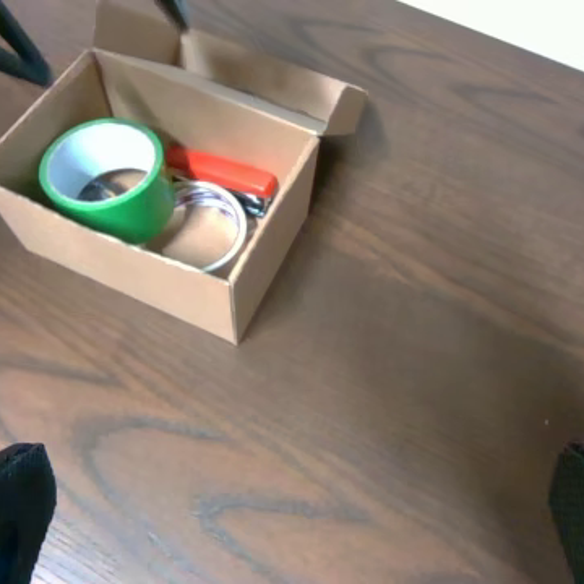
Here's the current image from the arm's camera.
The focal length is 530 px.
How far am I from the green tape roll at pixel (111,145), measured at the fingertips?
I'd put it at 369 millimetres.
